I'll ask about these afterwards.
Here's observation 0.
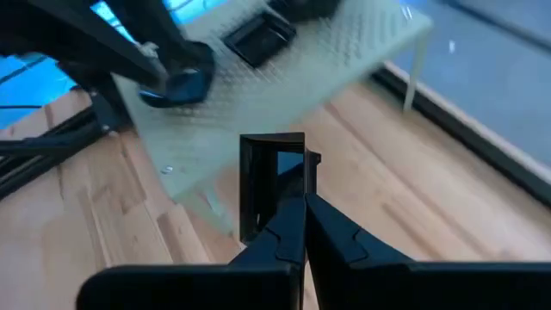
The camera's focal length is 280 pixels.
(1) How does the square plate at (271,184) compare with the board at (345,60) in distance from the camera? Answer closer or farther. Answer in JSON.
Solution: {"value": "closer"}
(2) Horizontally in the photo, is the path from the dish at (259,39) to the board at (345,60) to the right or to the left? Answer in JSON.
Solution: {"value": "right"}
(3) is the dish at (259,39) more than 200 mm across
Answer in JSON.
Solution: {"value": false}
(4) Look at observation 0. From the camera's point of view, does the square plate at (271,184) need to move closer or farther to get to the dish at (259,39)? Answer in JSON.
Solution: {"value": "farther"}
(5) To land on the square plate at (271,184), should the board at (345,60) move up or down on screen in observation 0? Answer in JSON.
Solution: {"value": "down"}
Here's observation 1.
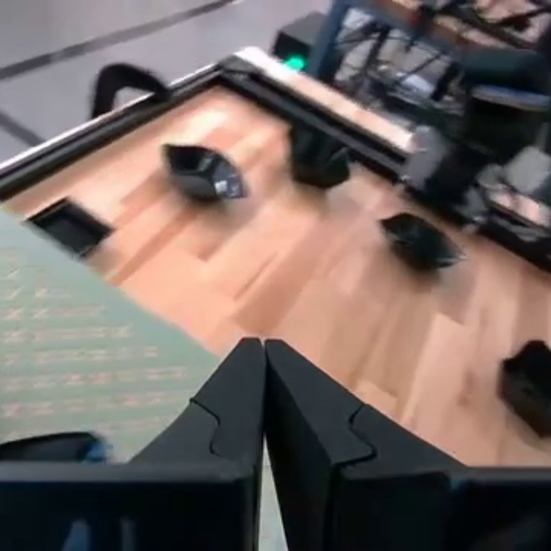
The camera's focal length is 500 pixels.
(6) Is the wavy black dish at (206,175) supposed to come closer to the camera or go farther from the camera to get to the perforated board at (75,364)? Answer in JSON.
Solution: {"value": "closer"}
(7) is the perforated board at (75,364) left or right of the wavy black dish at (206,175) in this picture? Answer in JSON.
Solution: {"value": "left"}
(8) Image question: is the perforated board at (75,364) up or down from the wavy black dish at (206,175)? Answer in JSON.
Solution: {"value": "down"}
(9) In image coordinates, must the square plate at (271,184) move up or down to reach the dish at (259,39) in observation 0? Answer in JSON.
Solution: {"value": "up"}
